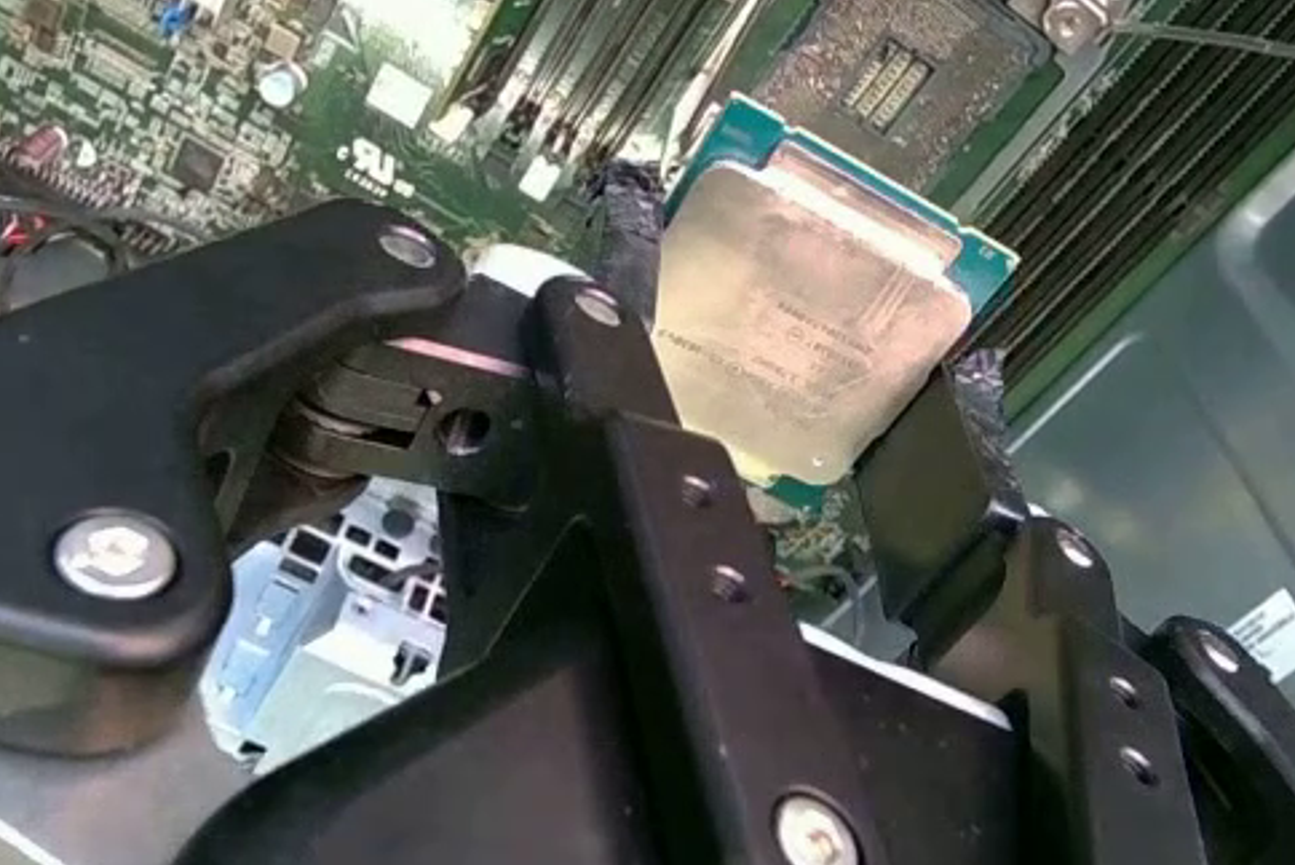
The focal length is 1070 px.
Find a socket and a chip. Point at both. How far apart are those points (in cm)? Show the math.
Socket: at (916, 36), depth ≈ 24.1 cm
Chip: at (812, 317), depth ≈ 14.8 cm
Offset across the image ≈ 7.9 cm
Depth offset = 24.1 − 14.8 = 9.3 cm
Total distance = √(offset across the image² + depth offset²) = √(7.9² + 9.3²) = 12.2 cm
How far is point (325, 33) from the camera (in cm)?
24.8
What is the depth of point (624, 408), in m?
0.097
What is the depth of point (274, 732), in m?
0.265
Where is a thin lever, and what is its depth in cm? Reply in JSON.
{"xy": [1237, 41], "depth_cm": 23.2}
